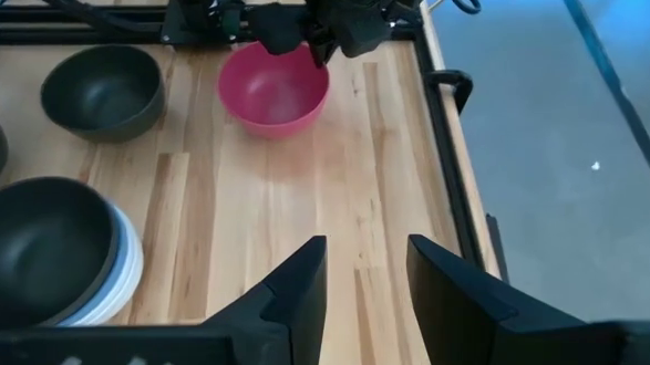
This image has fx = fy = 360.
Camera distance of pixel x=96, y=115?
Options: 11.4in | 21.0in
21.0in

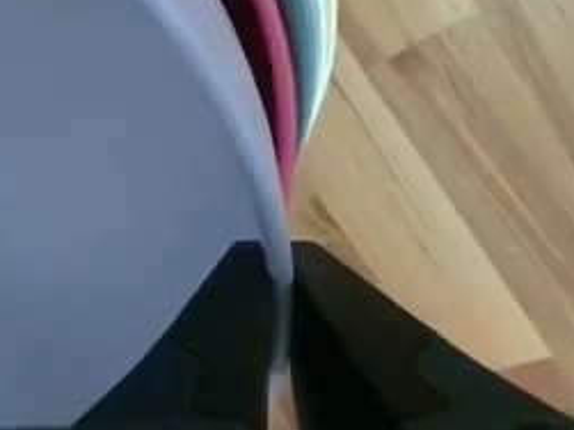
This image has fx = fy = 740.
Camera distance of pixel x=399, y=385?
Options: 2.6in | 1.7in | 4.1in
2.6in

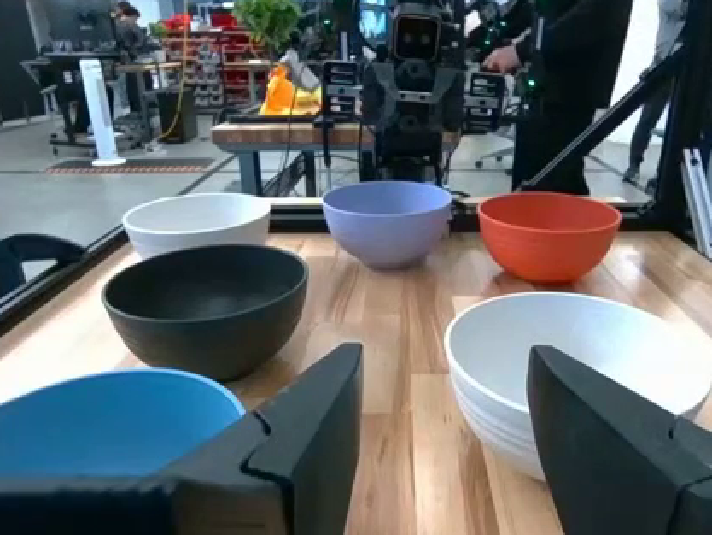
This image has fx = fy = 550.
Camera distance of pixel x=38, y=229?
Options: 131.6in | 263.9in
131.6in

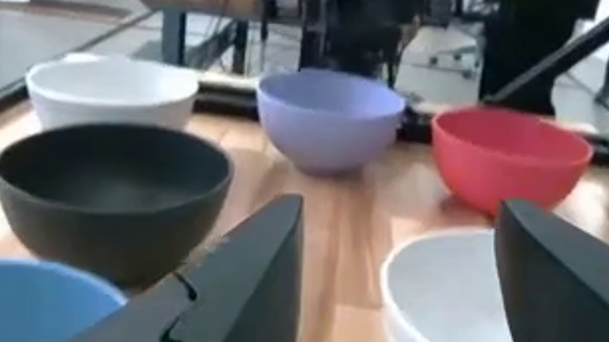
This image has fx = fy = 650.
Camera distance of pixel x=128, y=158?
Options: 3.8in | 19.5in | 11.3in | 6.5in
19.5in

